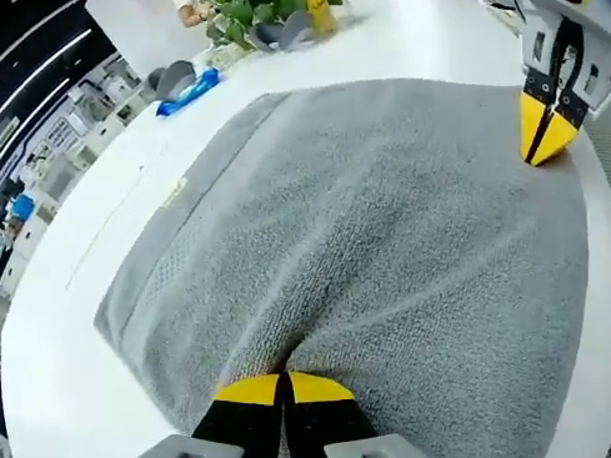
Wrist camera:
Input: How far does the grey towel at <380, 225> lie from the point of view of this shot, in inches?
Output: 6 inches.
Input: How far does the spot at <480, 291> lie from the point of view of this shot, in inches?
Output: 4 inches.
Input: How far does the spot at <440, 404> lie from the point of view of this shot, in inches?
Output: 3 inches.
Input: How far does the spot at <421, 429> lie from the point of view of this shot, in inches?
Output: 3 inches.
